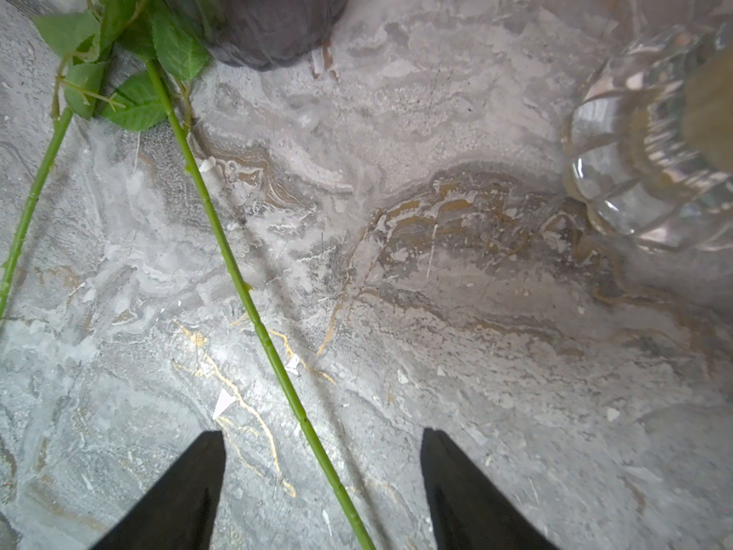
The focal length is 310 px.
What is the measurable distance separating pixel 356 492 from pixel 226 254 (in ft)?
0.464

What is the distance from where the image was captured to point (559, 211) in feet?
0.528

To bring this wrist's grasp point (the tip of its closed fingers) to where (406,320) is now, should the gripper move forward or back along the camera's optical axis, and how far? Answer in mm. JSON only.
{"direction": "forward", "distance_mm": 71}

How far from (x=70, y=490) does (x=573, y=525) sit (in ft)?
0.960

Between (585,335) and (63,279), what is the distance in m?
0.303

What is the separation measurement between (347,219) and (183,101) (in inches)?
4.80

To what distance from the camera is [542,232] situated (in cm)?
16.2

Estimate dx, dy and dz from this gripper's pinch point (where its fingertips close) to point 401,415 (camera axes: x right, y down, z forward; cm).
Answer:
(3.0, 1.9, 7.2)

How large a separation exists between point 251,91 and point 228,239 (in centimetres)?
8.1

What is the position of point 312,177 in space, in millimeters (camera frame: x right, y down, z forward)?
(-31, -51, 167)

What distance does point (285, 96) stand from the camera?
168 mm

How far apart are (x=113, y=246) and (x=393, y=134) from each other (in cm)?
18.2

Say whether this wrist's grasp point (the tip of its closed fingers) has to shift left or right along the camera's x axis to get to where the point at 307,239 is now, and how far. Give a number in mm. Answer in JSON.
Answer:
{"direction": "left", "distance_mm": 21}

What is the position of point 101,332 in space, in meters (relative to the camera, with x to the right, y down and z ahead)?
(-0.170, 0.034, 0.176)

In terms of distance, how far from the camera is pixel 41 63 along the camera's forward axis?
0.177 meters

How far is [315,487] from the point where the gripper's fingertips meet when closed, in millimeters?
98

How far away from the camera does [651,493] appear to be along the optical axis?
16.1 centimetres

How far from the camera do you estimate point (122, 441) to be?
17.6cm

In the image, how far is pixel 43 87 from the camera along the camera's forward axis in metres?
0.177

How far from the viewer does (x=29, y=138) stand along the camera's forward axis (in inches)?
6.99

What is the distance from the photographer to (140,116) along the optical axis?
0.556ft

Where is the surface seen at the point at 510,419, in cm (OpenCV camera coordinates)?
(6.9, 6.6, 16.4)
